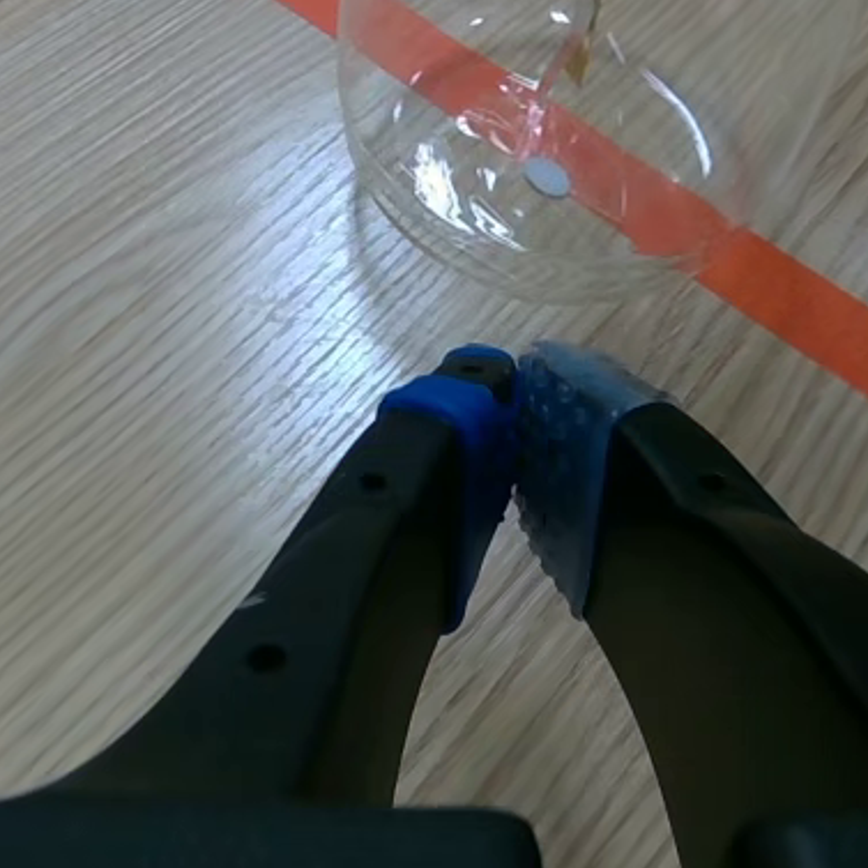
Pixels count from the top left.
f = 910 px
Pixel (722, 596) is 2.5 inches above the table.
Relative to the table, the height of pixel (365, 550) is 2.6 inches.
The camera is 6.3 inches above the table.
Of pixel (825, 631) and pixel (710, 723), pixel (710, 723) is lower.
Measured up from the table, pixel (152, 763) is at 3.3 inches.
